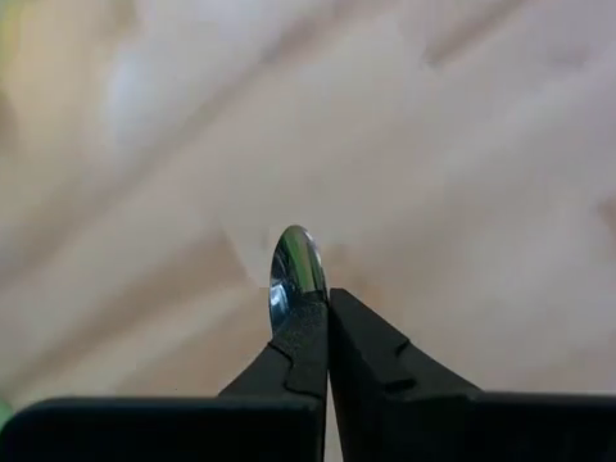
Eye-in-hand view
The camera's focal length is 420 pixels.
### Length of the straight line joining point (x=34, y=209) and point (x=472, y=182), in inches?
Roughly 9.8 in in a straight line.

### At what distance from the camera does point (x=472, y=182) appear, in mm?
Its depth is about 180 mm.

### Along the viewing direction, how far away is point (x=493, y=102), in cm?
I'd say 18.2 cm.

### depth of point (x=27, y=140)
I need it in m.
The depth is 0.256 m.

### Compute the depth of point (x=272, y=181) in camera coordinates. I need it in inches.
It's 8.1 in away.

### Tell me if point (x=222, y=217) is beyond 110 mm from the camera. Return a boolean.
true

